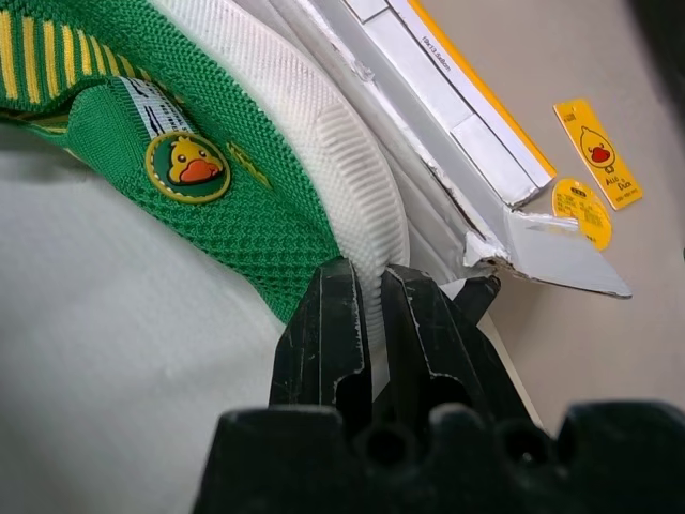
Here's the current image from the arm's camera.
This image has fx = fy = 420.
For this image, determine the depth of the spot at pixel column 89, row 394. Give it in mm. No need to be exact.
About 116 millimetres

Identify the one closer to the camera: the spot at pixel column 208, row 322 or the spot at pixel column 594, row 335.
The spot at pixel column 208, row 322

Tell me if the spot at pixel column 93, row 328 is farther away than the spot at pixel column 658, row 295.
No

